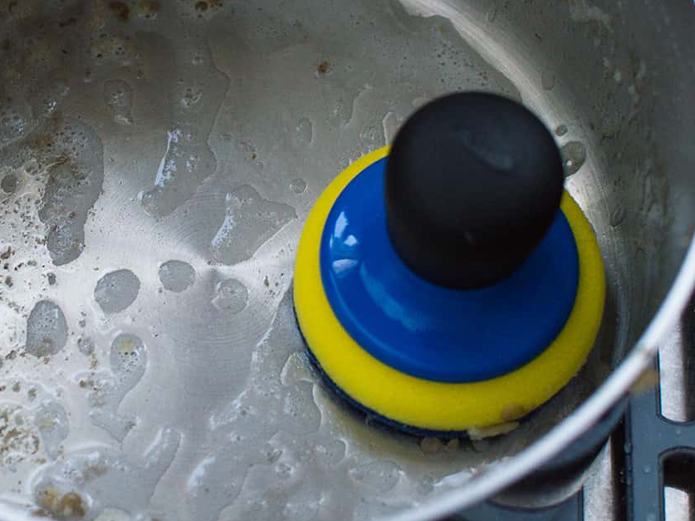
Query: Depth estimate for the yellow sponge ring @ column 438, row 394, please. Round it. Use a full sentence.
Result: The distance between the lens and the yellow sponge ring @ column 438, row 394 is 42 centimetres.
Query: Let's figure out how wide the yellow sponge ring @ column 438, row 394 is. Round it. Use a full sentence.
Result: To grasp the yellow sponge ring @ column 438, row 394, the gripper must open about 7 centimetres.
